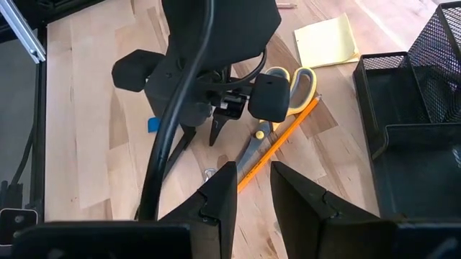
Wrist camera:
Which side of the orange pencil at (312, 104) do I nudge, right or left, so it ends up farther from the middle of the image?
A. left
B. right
A
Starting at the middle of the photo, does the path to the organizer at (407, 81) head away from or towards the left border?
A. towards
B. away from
B
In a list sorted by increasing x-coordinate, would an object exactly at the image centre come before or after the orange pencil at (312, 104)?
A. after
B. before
B
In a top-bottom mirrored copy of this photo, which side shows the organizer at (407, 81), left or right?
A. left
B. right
B
